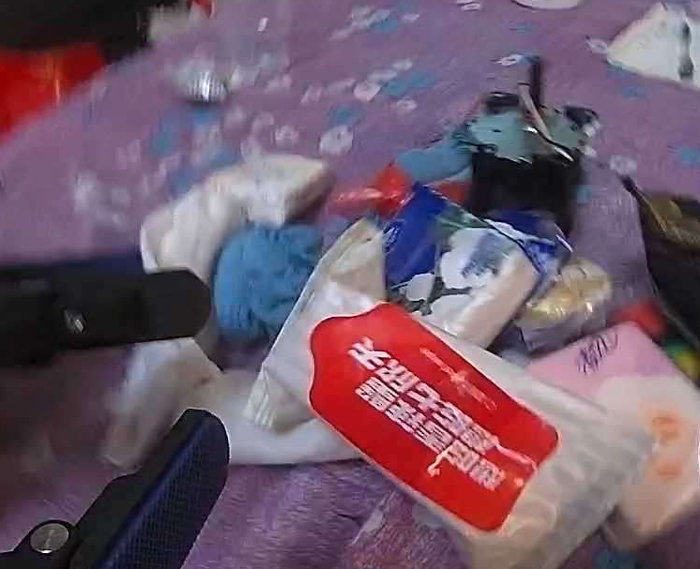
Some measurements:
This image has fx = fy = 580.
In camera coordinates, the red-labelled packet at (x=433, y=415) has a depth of 15.8 cm.
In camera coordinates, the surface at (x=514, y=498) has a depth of 15.5 cm.
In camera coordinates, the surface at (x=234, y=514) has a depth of 19.2 cm.
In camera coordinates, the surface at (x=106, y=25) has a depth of 121.7 cm.
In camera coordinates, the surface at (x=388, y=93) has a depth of 41.9 cm.
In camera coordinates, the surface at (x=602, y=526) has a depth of 16.8 cm.
